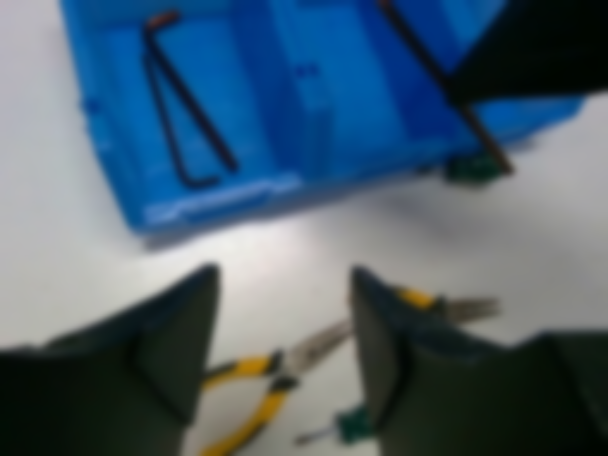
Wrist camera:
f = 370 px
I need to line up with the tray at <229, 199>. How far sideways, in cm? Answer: Left: 4.9 centimeters
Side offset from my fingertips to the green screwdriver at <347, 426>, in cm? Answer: Right: 4.7 centimeters
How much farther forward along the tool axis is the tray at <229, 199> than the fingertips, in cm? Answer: 12.6 centimeters
